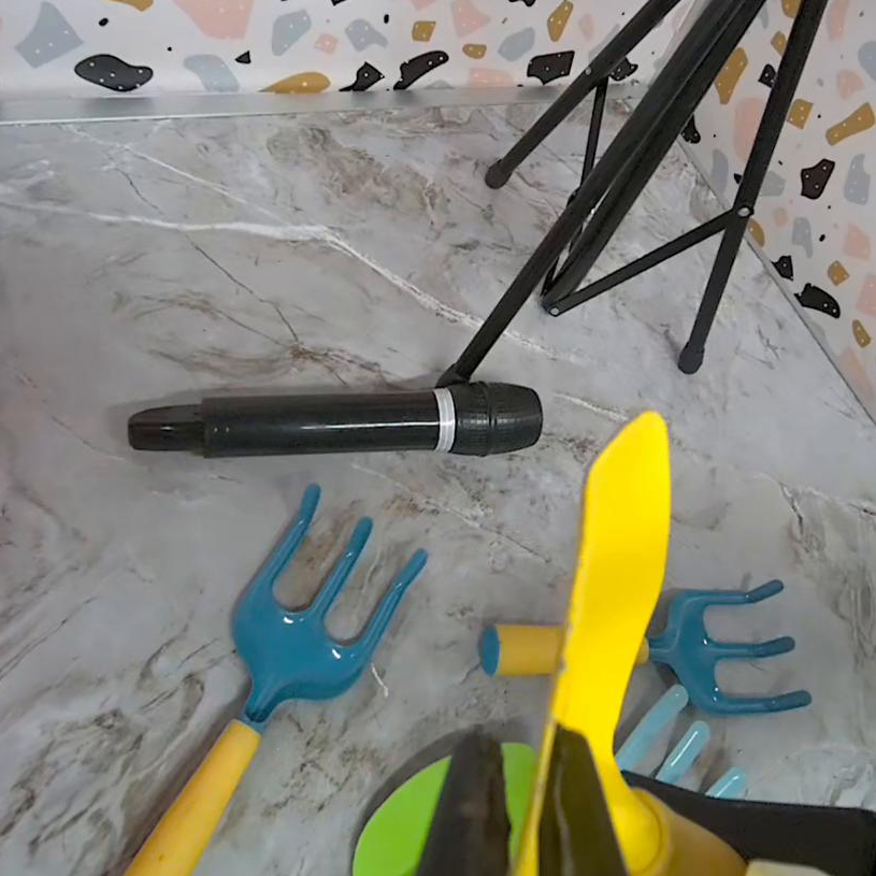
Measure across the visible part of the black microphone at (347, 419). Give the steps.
Physical span ≈ 23.1 cm
Edges: (128, 422), (542, 418)
Apparent span = √((542 − 128)² + (422 − 418)²) = 414 px
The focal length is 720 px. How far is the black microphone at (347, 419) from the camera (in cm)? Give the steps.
Distance = focal length × physical span / apparent span = 720 × 23.1 / 414 = 40.2 cm
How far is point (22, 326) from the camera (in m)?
0.402
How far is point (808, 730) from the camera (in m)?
0.466
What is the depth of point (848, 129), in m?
0.698
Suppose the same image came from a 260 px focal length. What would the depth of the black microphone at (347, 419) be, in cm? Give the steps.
Distance = focal length × physical span / apparent span = 260 × 23.1 / 414 = 14.5 cm
